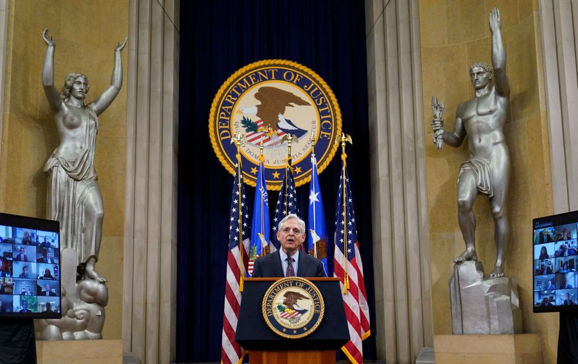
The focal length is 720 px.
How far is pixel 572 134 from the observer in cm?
735

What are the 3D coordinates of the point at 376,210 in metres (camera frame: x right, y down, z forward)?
(1.16, 0.38, 9.51)

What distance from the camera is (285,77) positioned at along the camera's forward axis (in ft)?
32.6

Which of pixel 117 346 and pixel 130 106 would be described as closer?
pixel 117 346

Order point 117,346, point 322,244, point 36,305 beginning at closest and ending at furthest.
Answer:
point 36,305 → point 117,346 → point 322,244

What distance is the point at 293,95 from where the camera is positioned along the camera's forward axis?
9922 mm

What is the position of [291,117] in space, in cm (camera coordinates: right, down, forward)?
(4, -89, 988)

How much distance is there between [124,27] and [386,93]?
139 inches

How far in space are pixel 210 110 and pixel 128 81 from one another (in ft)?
4.33

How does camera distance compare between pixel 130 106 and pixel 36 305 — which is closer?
pixel 36 305

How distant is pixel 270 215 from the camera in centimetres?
984

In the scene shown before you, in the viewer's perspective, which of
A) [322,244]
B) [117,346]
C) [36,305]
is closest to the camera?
[36,305]

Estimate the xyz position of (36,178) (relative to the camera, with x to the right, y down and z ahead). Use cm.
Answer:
(-271, -4, 768)

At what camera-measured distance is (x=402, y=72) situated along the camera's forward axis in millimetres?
9352

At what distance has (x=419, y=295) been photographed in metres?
8.74

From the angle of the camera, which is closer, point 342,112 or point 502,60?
point 502,60

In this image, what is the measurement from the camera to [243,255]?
8.53 metres

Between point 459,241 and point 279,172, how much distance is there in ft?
8.48

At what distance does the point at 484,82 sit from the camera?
780 cm

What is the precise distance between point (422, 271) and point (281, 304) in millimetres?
4765

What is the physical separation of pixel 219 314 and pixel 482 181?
12.8 ft

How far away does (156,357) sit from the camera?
8.63 metres

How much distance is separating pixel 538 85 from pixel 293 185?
3074 mm
